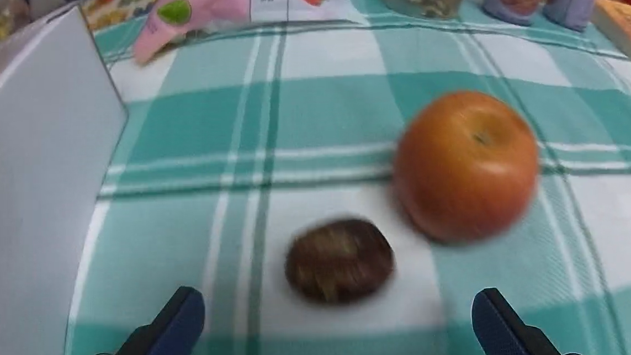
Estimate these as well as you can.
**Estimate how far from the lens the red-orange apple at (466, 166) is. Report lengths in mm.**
~121 millimeters.

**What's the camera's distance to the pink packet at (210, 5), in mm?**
~255 millimeters.

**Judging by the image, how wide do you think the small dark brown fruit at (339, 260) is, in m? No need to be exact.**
~0.04 meters.

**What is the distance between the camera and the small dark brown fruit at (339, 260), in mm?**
~125 millimeters.

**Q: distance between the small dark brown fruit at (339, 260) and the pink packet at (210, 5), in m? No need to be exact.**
~0.26 meters.

